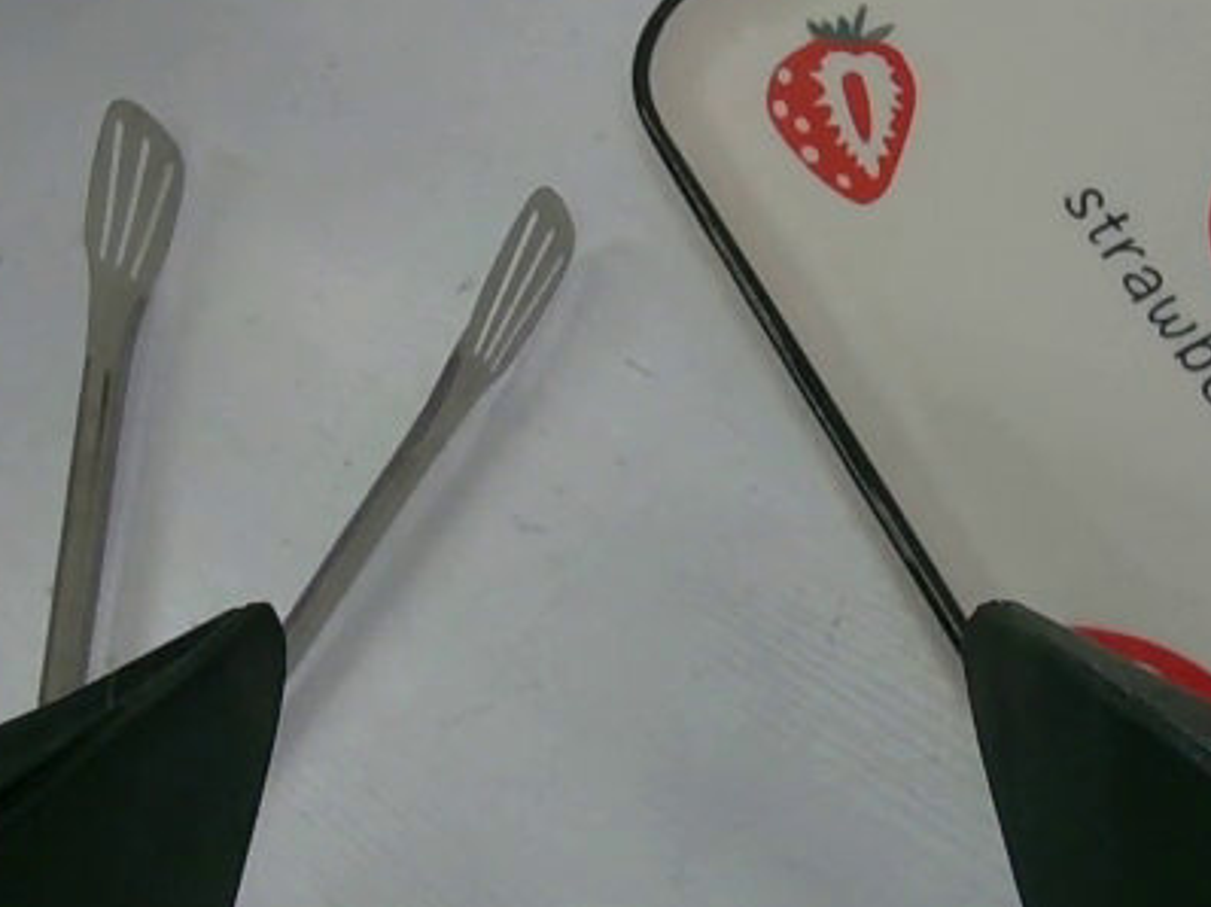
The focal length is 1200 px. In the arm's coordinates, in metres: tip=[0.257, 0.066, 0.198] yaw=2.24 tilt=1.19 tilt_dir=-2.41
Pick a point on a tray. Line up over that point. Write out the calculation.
Tray: pixel (1130, 153)
Spot straight below the gripper: (736, 736)
Error right in the picture: about 0.122 m
Error up in the picture: about 0.169 m
Picture right, in the arm's axes = (cos(yaw), sin(yaw)) = (cos(2.24), sin(2.24)) = (-0.620, 0.784)
Picture up, in the arm's axes = (-sin(yaw), cos(yaw)) = (-0.784, -0.620)
Move = error right * picture right + error up * picture up = 0.122 * (-0.620, 0.784) + 0.169 * (-0.784, -0.620) = (-0.208, -0.009) m
New position = tip + move = (0.257, 0.066) + (-0.208, -0.009) = (0.049, 0.057) m
Distance to move = sqrt((-0.208)^2 + (-0.009)^2) = 0.208 m
Already lined up (within 0.02 m)? 0.208 >= 0.02, so no
